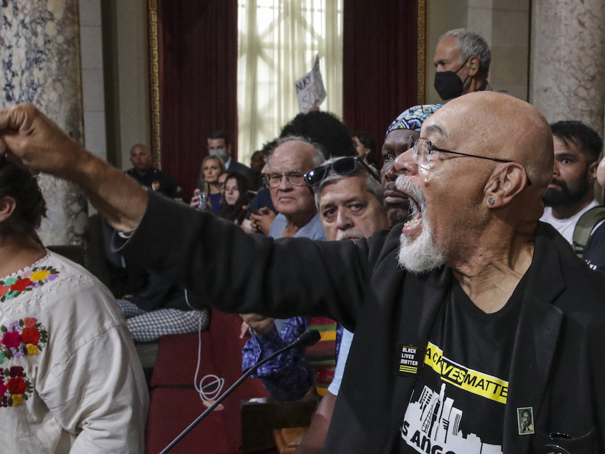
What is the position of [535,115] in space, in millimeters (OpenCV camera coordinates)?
(490, -235, 1356)

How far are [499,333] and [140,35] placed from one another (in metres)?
9.25

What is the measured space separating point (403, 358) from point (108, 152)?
338 inches

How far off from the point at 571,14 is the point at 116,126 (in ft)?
20.6

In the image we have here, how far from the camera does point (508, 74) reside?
9.10 m

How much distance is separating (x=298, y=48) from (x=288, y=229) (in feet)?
24.8

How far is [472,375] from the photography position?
3.99 ft

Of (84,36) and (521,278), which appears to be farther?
(84,36)

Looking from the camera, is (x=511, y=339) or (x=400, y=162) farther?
(x=400, y=162)

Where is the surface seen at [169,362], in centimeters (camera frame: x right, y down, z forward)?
(-86, 88, 421)

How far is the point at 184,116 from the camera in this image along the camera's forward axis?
9.96 metres

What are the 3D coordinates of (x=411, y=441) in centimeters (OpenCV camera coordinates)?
(21, 42, 126)

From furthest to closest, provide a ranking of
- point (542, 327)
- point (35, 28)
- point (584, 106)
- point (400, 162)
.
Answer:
point (584, 106), point (35, 28), point (400, 162), point (542, 327)

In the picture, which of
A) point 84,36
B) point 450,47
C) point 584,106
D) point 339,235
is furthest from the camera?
point 84,36

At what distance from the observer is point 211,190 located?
7011mm

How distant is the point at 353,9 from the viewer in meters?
10.3

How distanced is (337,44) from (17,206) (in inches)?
344

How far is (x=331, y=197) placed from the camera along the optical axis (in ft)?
7.65

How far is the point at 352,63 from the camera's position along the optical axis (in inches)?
410

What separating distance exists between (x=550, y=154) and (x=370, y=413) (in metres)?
0.66

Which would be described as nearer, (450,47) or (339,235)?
(339,235)

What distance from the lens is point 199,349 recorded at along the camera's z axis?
12.7 feet

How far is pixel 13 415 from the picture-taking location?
190 centimetres
